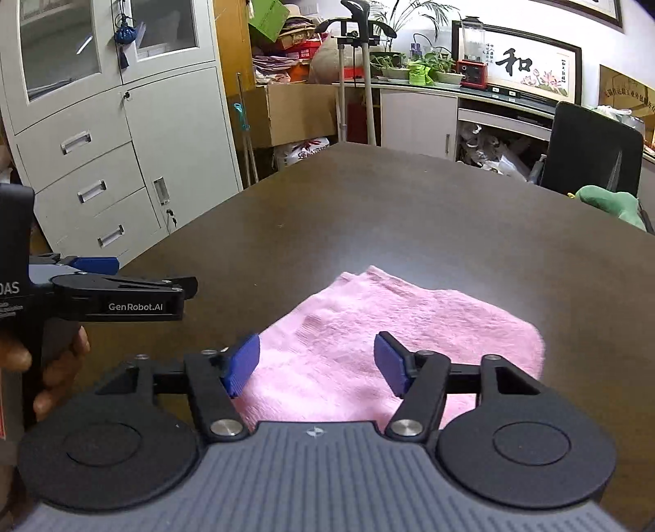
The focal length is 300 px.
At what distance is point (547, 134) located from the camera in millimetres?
1018

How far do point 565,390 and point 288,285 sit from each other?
0.849ft

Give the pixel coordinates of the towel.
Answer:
(393, 327)

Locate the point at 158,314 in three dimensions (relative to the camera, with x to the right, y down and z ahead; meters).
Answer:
(-0.099, 0.029, 0.169)

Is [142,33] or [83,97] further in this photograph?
[142,33]

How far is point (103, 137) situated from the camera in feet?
2.410

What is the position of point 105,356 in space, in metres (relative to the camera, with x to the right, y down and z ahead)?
(-0.197, 0.083, 0.224)

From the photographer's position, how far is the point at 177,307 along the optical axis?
176 millimetres

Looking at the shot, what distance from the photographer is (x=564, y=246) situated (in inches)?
11.56

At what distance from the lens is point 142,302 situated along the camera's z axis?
0.529 ft

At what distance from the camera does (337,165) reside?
0.522 meters

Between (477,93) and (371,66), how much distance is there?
0.601 m

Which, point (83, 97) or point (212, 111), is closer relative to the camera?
point (83, 97)

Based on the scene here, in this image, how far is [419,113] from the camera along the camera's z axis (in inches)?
52.22

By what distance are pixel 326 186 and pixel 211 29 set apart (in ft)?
3.239

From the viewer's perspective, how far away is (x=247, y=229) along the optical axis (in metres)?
0.372

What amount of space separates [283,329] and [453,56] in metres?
2.031

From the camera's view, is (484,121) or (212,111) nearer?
(212,111)
